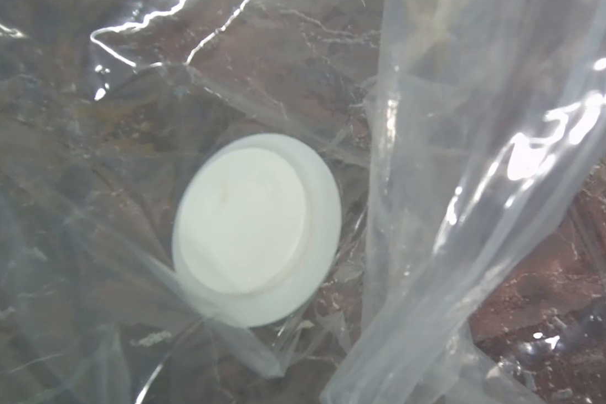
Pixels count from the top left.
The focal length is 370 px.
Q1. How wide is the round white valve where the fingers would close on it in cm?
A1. Around 6.3 cm.

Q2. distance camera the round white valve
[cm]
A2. Around 13.8 cm.

